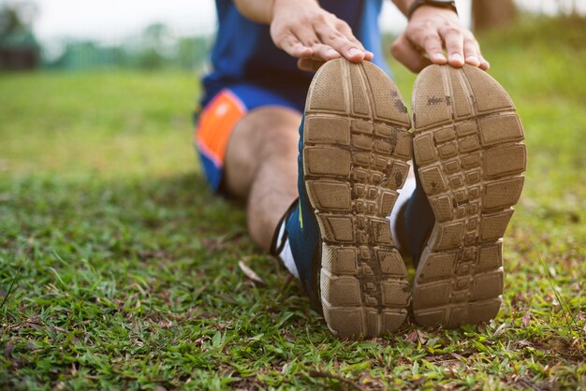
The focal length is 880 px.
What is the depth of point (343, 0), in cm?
133.3
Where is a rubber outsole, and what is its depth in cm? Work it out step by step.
Pixel: (357, 194)
Endpoints: (351, 63), (364, 334)
Span in pixels = sqrt((364 - 351)^2 + (334 - 63)^2) = 271 px
Physical span: about 29.0 cm
Depth = focal length * physical span / span in pixels = 880 * 29.0 / 271 = 94.2 cm
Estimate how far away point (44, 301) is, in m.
1.004
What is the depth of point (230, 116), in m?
1.379
